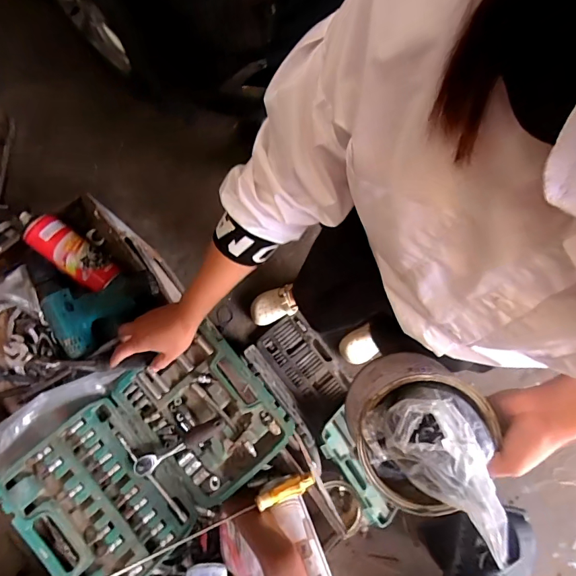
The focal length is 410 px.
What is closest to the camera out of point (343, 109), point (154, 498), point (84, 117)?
point (343, 109)

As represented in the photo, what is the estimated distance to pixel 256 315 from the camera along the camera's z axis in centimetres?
143.9

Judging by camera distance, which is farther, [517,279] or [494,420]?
[494,420]

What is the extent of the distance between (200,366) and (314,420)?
754 millimetres

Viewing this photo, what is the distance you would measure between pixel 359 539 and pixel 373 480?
1.150 metres

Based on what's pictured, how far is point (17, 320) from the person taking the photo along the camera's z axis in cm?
72.3

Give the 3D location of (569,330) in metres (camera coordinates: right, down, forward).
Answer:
(0.186, 0.027, 0.284)

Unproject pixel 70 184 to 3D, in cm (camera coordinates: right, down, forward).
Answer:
(-79.3, -37.8, 141.8)

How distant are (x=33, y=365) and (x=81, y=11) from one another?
121.9 centimetres

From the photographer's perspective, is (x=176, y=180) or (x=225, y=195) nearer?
(x=225, y=195)

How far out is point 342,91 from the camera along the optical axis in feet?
0.863

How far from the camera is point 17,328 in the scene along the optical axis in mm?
719

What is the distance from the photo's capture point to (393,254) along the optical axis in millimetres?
338

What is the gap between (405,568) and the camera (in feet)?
4.722

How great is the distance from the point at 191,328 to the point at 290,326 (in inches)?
35.43

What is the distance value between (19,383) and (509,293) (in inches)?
30.55

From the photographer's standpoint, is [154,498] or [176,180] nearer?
[154,498]

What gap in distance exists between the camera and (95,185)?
1.425 metres

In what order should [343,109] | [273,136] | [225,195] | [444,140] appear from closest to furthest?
[444,140] < [343,109] < [273,136] < [225,195]

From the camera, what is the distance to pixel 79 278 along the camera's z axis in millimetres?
678

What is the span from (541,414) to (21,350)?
776mm

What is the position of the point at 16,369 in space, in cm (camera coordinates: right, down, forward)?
(-48.4, 14.2, 71.2)

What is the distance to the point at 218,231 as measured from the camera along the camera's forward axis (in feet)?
1.600
